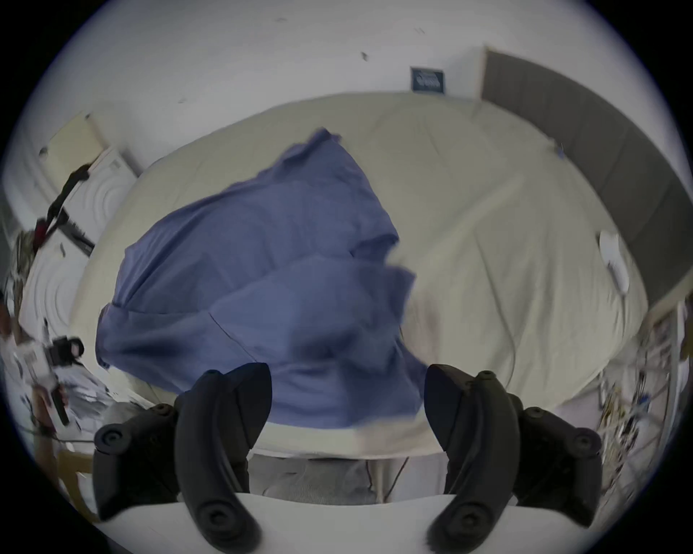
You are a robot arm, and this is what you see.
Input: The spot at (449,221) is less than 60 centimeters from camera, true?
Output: yes
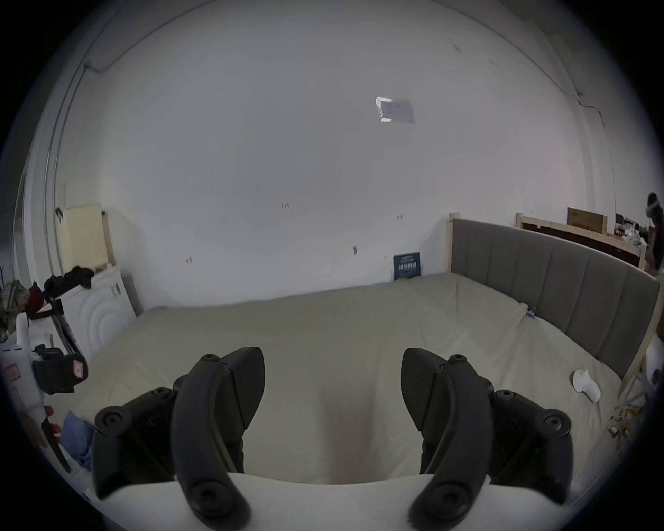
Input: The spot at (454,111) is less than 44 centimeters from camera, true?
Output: no
